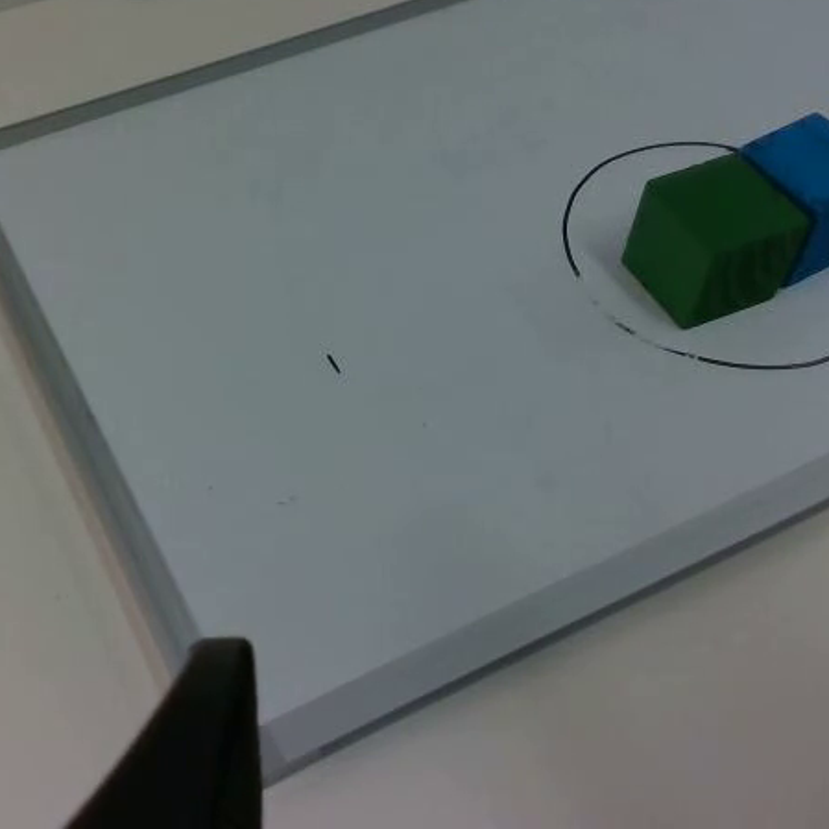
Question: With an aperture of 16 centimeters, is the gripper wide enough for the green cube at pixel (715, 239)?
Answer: yes

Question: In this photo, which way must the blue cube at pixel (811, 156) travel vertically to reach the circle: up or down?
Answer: down

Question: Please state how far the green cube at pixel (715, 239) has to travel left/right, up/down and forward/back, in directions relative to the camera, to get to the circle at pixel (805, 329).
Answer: right by 5 centimeters, down by 4 centimeters, forward by 3 centimeters

